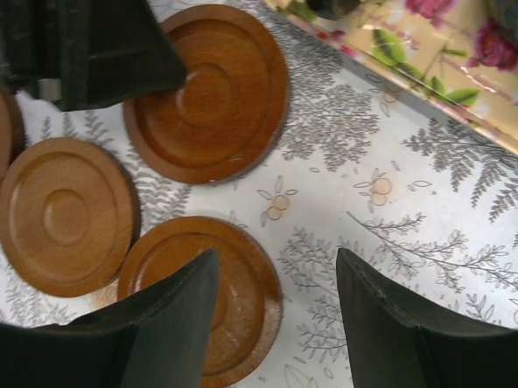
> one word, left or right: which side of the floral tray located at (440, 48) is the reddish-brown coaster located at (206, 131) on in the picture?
left
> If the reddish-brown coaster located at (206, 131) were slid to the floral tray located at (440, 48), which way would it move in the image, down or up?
up
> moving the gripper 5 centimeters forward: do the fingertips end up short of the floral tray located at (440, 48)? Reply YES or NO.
YES
